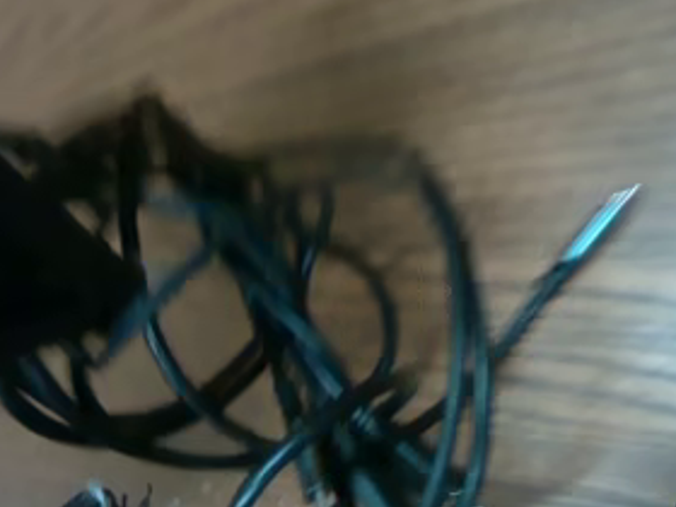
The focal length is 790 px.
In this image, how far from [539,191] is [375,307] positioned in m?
0.072

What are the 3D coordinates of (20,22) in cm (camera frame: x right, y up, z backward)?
(-16.5, 12.1, -42.5)

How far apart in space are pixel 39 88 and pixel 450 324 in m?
0.260

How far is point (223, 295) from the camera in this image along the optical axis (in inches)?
12.70

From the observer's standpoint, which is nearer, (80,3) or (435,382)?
(435,382)

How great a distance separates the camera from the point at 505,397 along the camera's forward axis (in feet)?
0.829

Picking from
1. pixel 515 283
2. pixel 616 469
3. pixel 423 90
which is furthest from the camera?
pixel 423 90

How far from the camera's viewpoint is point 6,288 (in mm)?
158

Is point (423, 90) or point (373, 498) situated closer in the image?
point (373, 498)

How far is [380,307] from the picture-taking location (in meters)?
0.283

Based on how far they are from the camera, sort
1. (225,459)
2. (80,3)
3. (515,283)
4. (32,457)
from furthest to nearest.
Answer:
(80,3)
(32,457)
(225,459)
(515,283)

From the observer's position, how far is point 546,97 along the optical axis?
26.1 cm

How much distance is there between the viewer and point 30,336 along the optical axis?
16.5 centimetres

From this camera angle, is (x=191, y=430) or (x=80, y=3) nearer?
(x=191, y=430)

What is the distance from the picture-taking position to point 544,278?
0.826 feet

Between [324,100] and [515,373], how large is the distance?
0.431 feet

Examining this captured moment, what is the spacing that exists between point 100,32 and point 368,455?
0.259 metres

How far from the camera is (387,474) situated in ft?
0.781

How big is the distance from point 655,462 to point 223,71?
9.14 inches

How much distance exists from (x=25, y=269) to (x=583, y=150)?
0.565 feet

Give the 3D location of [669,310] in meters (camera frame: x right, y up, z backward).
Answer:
(0.101, -0.017, -0.229)

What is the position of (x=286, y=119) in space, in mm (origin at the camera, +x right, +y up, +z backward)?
(-20, 54, -320)

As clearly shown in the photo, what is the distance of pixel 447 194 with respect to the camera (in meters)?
0.275
